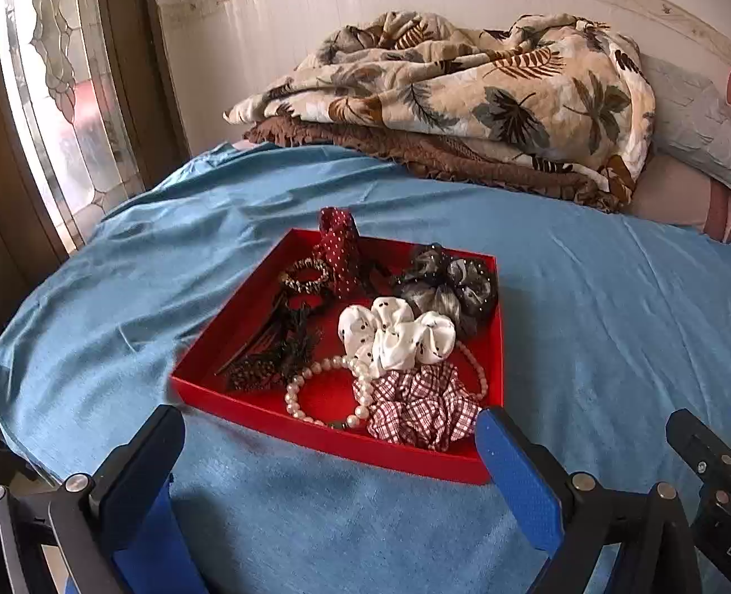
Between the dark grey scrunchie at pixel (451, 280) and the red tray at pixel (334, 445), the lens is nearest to the red tray.
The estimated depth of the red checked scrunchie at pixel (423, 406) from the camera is 8.6 inches.
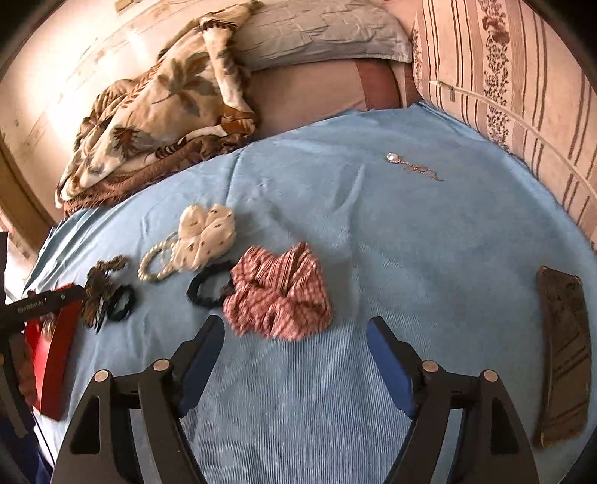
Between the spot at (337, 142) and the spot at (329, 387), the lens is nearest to the spot at (329, 387).
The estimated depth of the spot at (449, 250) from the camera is 6.9 inches.
